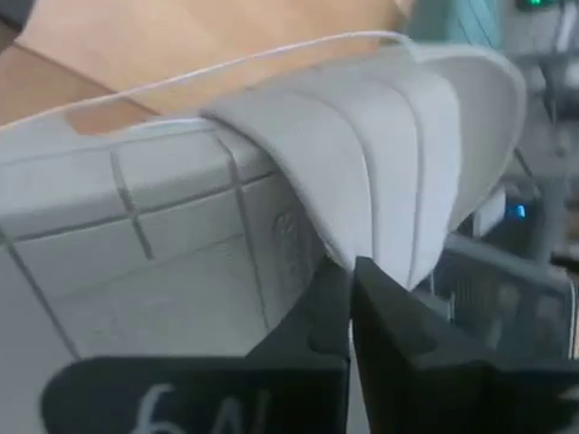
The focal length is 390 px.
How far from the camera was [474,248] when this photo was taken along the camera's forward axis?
46.31 inches

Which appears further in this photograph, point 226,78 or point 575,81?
point 575,81

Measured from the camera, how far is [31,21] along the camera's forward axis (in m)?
0.302

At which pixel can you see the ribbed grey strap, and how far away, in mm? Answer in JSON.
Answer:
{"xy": [375, 169], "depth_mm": 128}

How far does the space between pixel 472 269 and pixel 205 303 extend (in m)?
1.239

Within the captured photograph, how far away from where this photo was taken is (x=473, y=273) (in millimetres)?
1211

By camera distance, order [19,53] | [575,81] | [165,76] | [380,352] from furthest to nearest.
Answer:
[575,81]
[165,76]
[19,53]
[380,352]

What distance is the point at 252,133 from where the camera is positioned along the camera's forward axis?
0.376 ft

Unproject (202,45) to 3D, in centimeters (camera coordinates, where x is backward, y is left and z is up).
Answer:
(-40.1, 8.9, 17.6)

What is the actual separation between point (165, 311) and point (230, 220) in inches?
1.58

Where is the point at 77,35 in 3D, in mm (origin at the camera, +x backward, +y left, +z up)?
(-324, 174, 150)

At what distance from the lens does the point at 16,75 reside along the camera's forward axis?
0.983ft

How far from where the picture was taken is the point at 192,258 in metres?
0.123

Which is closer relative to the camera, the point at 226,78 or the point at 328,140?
the point at 328,140

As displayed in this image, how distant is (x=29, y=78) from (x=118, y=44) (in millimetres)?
80

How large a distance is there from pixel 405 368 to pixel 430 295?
1319 millimetres

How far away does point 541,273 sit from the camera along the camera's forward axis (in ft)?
3.874

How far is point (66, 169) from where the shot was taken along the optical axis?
0.111 metres
